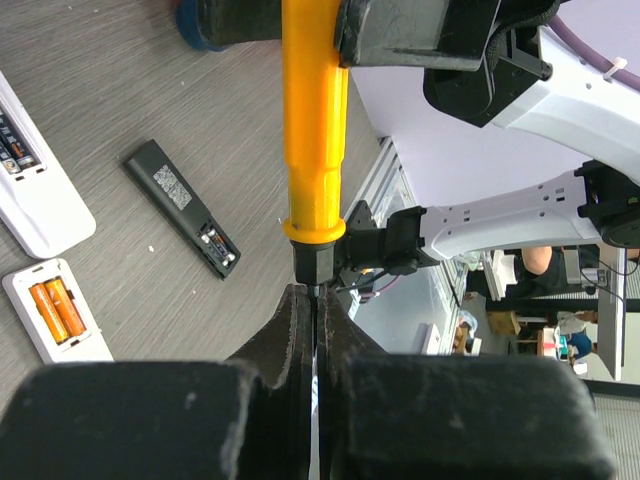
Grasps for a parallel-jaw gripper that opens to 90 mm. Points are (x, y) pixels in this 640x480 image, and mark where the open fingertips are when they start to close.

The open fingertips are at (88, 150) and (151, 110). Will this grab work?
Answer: No

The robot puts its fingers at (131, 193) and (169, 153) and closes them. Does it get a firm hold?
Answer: No

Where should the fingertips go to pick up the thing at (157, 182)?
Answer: [[169, 236], [202, 196]]

